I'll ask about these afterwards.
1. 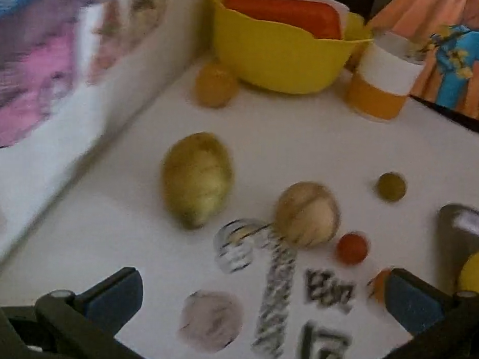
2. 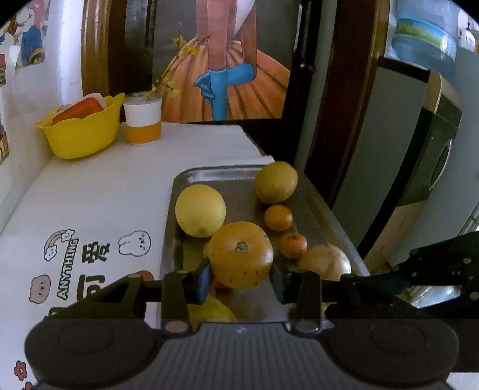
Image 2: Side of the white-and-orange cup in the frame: left.
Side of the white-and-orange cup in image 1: right.
